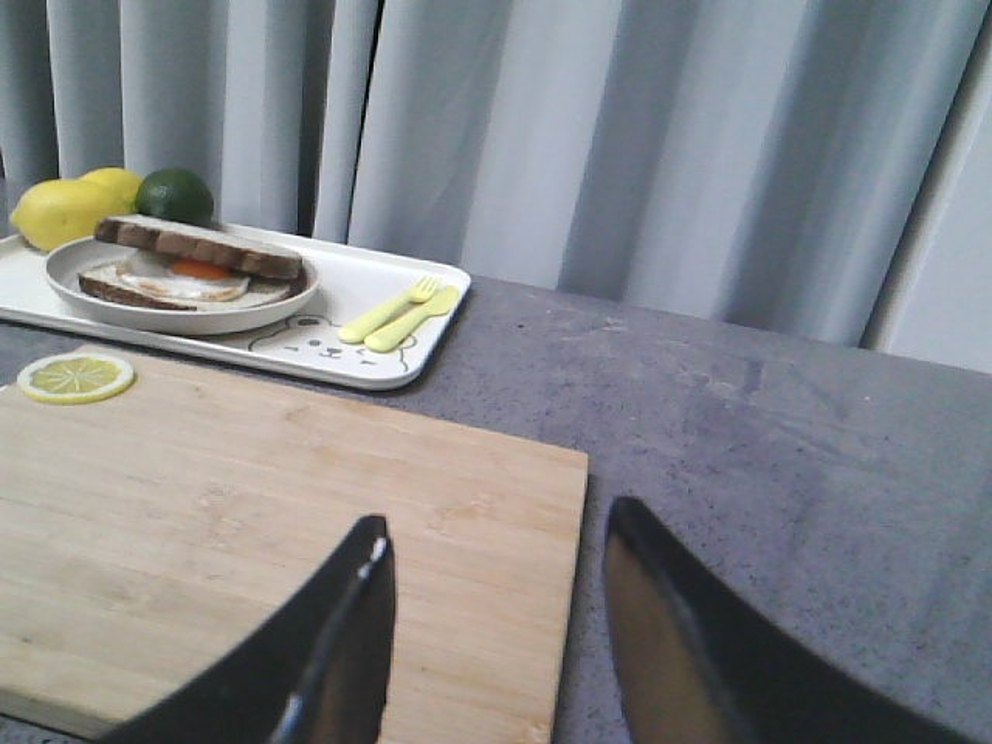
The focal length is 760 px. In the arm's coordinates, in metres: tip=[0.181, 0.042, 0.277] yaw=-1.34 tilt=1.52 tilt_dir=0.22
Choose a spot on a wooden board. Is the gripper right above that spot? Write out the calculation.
Wooden board: at (234, 529)
Going straight down, the gripper lands: below the picture
Gap right in the picture ≈ -0.106 m
Gap up in the picture ≈ 0.193 m
Picture right, in the arm's axes = (cos(yaw), sin(yaw)) = (cos(-1.34), sin(-1.34)) = (0.229, -0.973)
Picture up, in the arm's axes = (-sin(yaw), cos(yaw)) = (0.973, 0.229)
Move = gap right * picture right + gap up * picture up = -0.106 * (0.229, -0.973) + 0.193 * (0.973, 0.229) = (0.164, 0.147) m
Goal = tip + move = (0.181, 0.042) + (0.164, 0.147) = (0.345, 0.189) m
Distance to move = sqrt(0.164^2 + 0.147^2) = 0.220 m
Lined up (within 0.02 m)? 0.220 >= 0.02, so no
